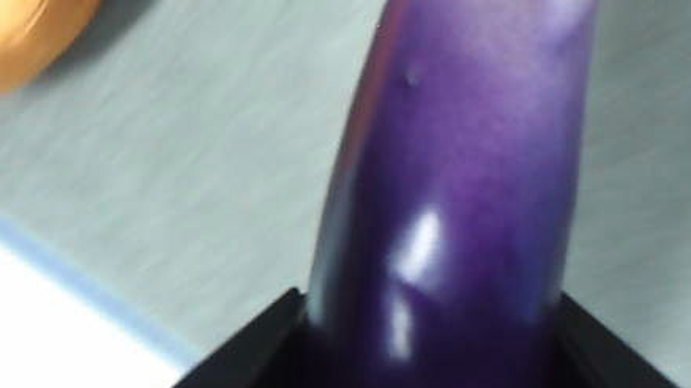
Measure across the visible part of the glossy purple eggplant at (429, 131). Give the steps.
Physical size ~ 3.1 cm
Edges: (347, 120), (580, 152)
Apparent size = sqrt((580 - 347)**2 + (152 - 120)**2) = 235 px
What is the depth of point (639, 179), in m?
0.243
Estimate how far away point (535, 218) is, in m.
0.085
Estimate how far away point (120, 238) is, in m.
0.248
